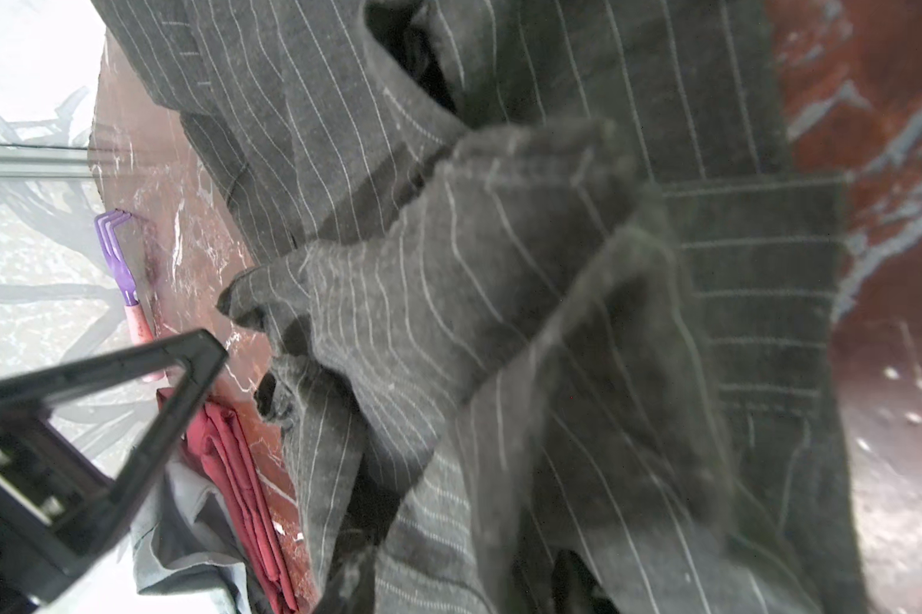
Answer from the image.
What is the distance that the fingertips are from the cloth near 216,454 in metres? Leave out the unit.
0.398
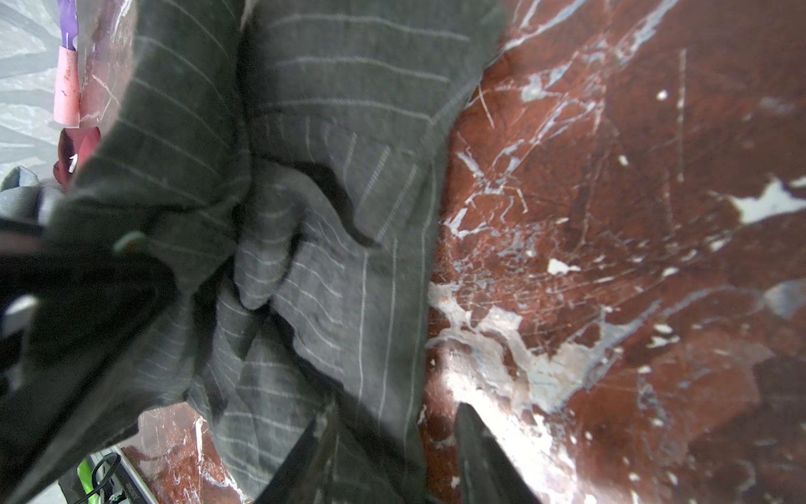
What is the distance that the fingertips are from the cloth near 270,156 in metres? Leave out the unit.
0.103
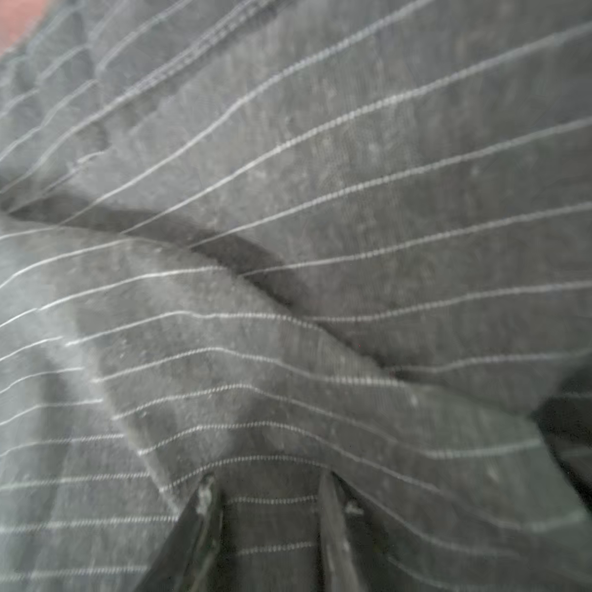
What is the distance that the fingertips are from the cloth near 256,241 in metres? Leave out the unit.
0.066
